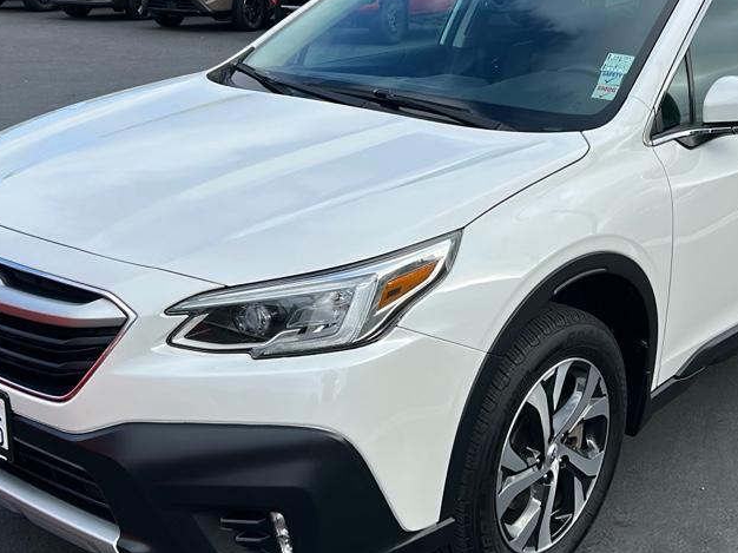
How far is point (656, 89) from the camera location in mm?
3354

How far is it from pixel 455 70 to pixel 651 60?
25.8 inches

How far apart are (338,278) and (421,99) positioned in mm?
1163

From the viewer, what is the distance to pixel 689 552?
338cm

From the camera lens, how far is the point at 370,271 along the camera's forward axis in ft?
8.40

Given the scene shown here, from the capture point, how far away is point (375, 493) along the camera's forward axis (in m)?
2.58

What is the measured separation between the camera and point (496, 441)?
280 centimetres

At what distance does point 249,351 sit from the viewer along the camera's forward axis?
251cm

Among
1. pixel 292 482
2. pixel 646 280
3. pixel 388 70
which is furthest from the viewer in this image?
pixel 388 70

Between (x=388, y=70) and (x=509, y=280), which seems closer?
(x=509, y=280)

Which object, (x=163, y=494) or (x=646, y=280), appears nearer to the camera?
(x=163, y=494)

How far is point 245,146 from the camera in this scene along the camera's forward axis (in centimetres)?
324

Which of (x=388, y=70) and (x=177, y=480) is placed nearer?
(x=177, y=480)

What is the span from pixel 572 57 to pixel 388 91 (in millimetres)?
589

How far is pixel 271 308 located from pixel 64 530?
27.6 inches

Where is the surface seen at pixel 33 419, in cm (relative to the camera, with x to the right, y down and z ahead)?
(-75, 32, 265)

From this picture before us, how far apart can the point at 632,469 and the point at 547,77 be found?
137cm

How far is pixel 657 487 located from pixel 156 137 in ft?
6.41

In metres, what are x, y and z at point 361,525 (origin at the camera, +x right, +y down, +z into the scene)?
(-0.02, 0.55, 2.58)

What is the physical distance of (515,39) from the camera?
12.2ft

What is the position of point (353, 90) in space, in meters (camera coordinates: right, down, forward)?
(-0.05, -0.60, 3.72)

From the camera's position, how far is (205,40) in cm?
1788

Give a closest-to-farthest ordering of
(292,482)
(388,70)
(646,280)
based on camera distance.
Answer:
(292,482) → (646,280) → (388,70)
